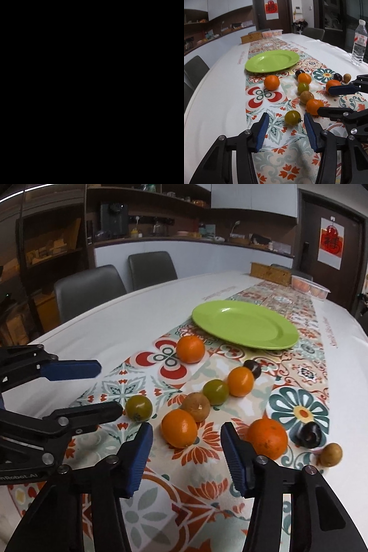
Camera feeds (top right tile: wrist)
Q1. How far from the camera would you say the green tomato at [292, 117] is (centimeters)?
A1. approx. 14.4 cm

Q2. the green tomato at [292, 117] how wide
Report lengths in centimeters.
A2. approx. 2.8 cm

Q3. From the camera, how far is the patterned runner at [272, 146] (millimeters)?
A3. approx. 127 mm

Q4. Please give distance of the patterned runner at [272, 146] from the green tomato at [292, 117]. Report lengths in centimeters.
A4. approx. 6.0 cm

